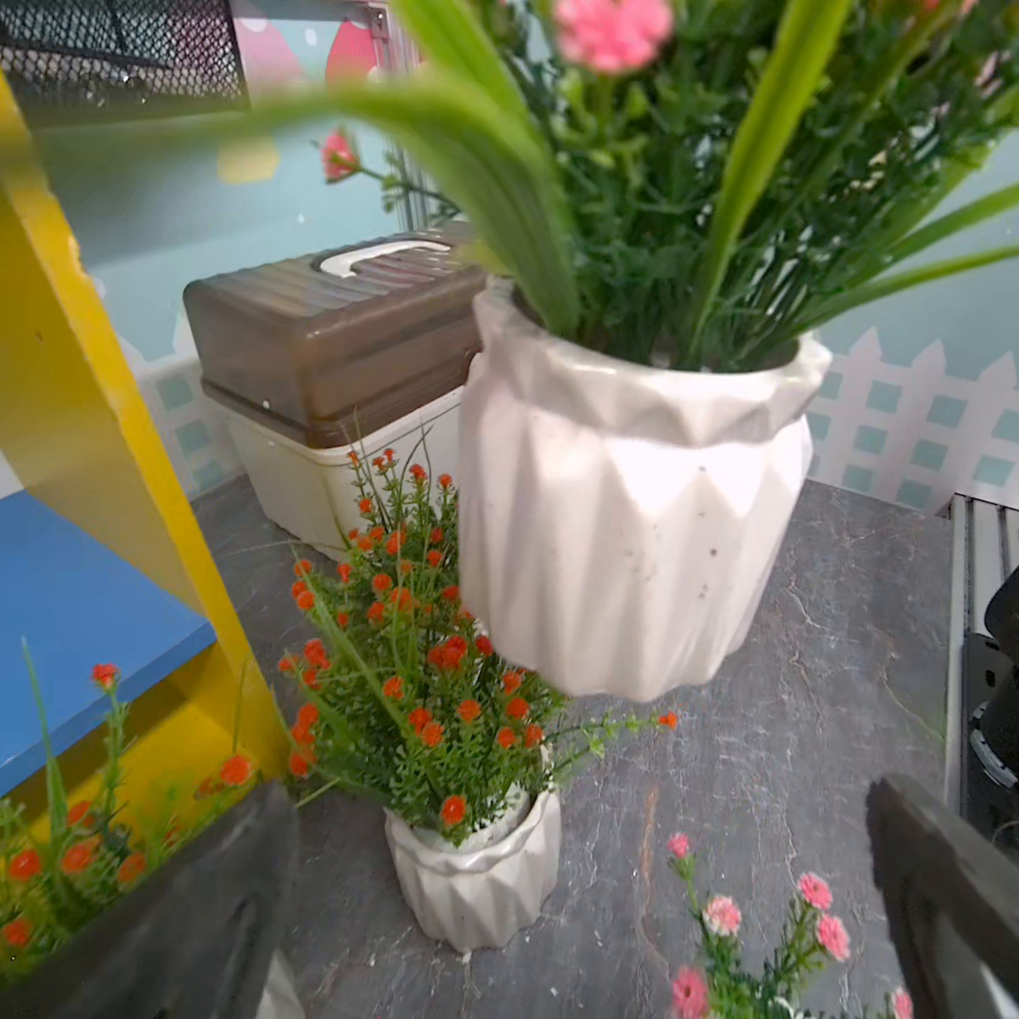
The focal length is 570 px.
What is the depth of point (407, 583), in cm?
26.7
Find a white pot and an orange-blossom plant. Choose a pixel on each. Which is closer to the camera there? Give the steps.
White pot: pixel (635, 472), depth ≈ 9.2 cm
Orange-blossom plant: pixel (426, 727), depth ≈ 21.1 cm
Compare the depths: 9.2 < 21.1
Answer: white pot
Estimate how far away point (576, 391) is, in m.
0.090
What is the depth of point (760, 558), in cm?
11.2
